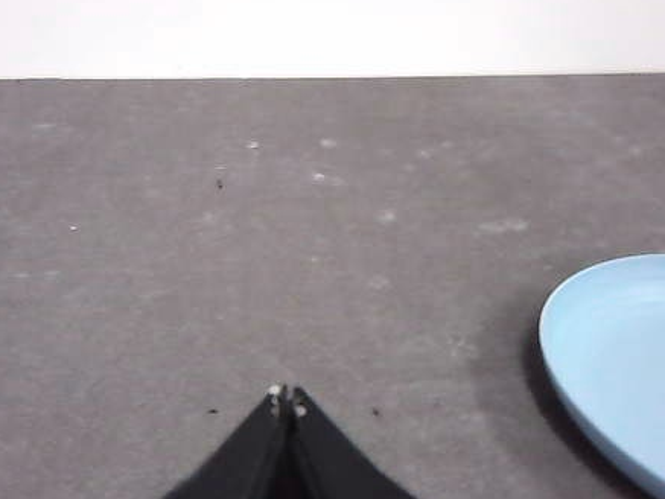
The plate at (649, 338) is on the left or the right of the end effector?
Right, as far as I can tell.
Along the direction of approach, how far does the plate lie ahead of the tips?
8.1 inches ahead.
